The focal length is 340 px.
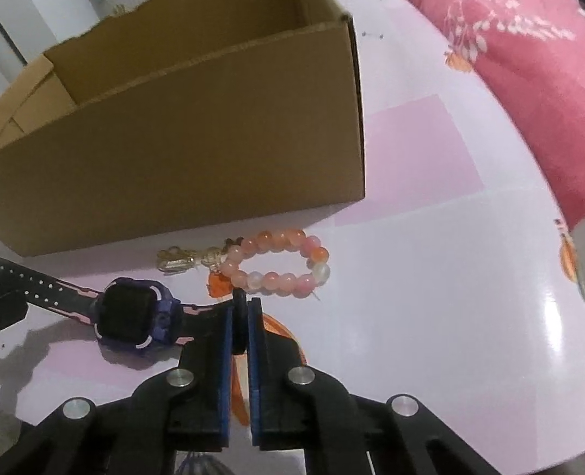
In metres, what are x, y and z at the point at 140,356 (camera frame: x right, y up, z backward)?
(-0.086, -0.071, -0.172)

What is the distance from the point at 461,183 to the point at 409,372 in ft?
0.367

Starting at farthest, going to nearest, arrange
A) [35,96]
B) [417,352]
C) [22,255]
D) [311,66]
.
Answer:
[35,96], [22,255], [417,352], [311,66]

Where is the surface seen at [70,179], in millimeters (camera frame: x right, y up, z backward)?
(-127, 34, -160)

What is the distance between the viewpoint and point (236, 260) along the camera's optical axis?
0.191 meters

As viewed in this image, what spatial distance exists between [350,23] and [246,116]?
0.206 ft

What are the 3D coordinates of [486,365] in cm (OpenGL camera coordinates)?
(9.3, -5.8, -12.9)

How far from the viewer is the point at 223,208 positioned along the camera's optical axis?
201 millimetres

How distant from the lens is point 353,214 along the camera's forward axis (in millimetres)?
200

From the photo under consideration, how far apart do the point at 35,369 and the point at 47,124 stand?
174mm

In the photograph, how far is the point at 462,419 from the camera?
12.1cm

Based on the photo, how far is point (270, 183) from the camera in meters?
0.185

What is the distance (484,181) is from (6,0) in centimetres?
202.5

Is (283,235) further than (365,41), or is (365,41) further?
(365,41)

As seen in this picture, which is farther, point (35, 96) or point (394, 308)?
point (35, 96)

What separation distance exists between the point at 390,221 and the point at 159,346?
14.9 cm

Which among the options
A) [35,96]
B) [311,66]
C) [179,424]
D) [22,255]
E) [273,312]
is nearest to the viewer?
[179,424]

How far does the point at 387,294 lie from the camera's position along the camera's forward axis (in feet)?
0.546

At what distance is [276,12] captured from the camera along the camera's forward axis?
0.919 feet

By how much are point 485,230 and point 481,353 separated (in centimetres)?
6.5

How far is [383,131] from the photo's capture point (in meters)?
0.225

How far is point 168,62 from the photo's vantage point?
12.26 inches

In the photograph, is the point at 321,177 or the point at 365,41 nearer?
the point at 321,177
